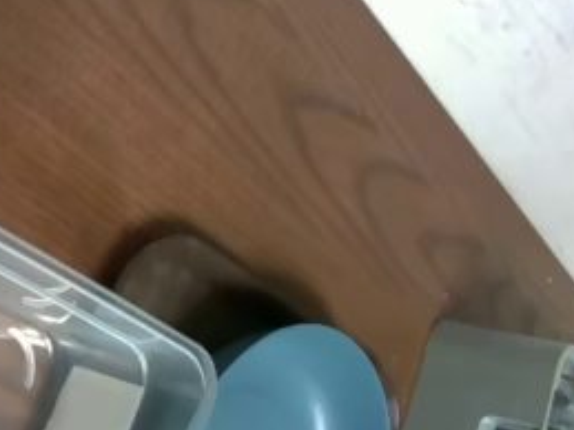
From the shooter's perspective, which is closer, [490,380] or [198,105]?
[198,105]

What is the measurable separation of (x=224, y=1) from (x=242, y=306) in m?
0.18

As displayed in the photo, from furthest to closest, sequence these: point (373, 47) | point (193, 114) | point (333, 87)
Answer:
point (373, 47) → point (333, 87) → point (193, 114)

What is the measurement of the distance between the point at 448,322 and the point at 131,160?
356 millimetres

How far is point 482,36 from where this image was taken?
54.1 centimetres

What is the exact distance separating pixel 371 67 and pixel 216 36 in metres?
0.16

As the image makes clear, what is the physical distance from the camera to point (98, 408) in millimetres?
304

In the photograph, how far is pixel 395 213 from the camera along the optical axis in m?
0.57

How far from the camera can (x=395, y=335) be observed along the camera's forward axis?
579 mm

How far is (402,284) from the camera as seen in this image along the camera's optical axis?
23.04 inches

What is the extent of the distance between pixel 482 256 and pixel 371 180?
7.47 inches

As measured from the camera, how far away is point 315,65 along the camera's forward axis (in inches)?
19.51

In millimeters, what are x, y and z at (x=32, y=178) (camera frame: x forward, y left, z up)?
(328, 120, 18)

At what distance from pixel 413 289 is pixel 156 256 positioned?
0.915ft

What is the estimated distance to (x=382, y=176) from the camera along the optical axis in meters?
0.56

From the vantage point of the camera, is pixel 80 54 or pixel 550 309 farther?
pixel 550 309

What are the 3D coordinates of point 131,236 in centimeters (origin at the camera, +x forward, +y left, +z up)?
(37.5, 8.2, -1.1)

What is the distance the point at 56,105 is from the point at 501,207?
1.605ft

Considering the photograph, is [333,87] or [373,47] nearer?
[333,87]

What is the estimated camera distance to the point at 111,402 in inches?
11.87

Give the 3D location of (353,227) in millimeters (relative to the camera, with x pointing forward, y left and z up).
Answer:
(533, -45, -9)

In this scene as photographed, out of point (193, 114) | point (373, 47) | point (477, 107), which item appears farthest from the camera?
point (477, 107)

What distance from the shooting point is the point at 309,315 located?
19.37 inches
